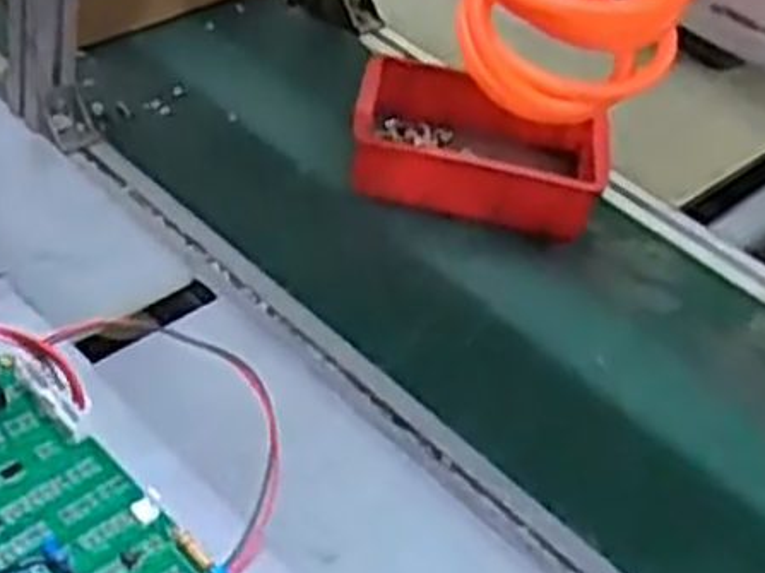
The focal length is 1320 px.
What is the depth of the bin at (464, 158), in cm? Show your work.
Opposite edges: (352, 119), (608, 178)
Real size ≈ 21.1 cm
Size in pixels = √((608 − 352)² + (178 − 119)²) = 263 px
Depth = focal length × real size / size in pixels = 1320 × 21.1 / 263 = 105.9 cm
